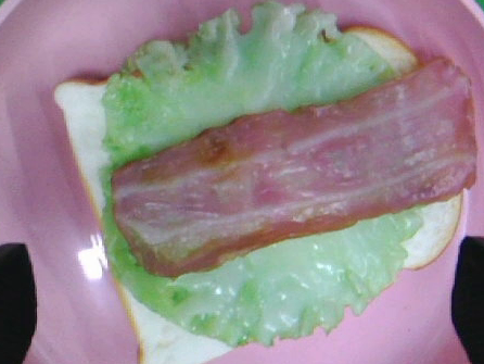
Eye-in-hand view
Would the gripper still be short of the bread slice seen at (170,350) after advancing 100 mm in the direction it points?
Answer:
No
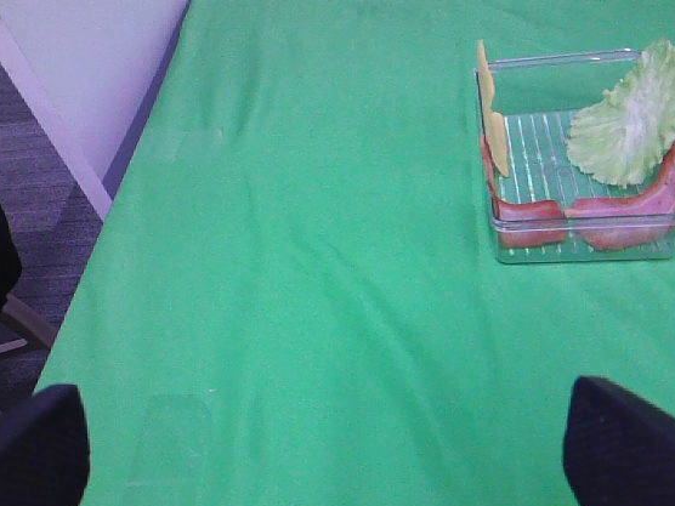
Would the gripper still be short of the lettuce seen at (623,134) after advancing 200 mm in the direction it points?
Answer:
Yes
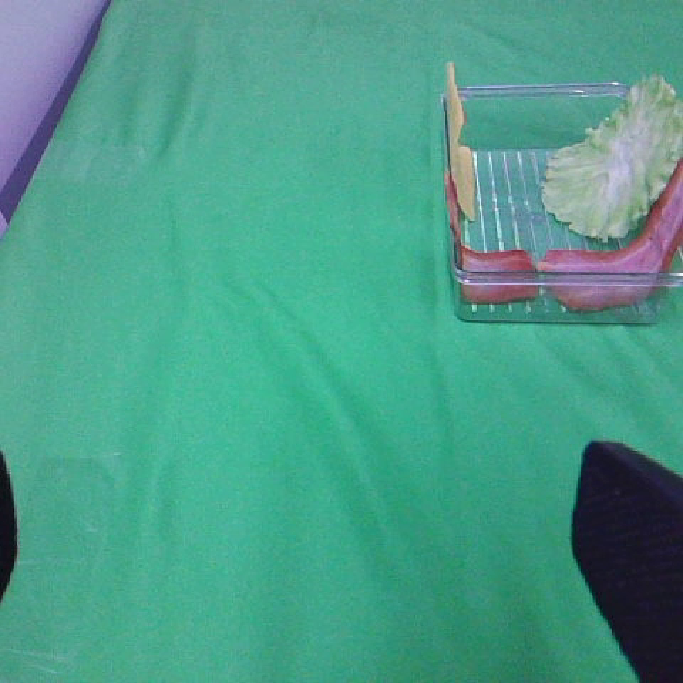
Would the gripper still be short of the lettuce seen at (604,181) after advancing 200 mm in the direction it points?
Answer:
Yes
